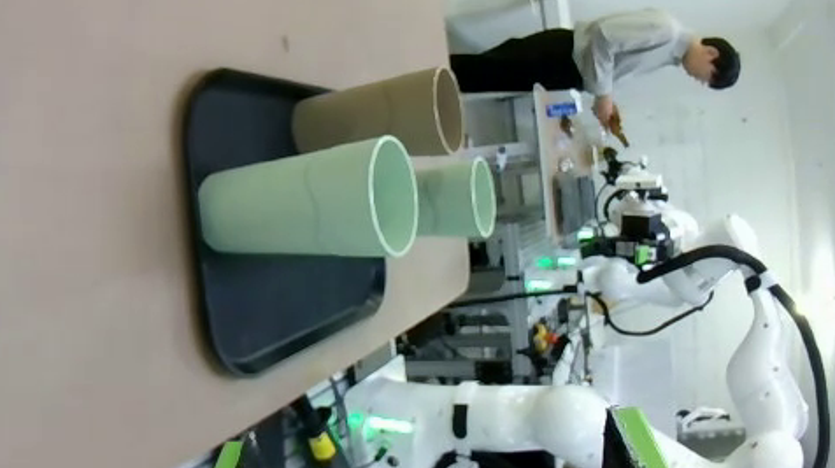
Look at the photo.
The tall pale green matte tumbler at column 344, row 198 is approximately 2.8 inches in width.
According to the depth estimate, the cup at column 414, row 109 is 22.5 inches from the camera.
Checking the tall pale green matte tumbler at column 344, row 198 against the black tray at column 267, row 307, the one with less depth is the tall pale green matte tumbler.
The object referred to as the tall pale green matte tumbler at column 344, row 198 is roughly 6.7 inches long.
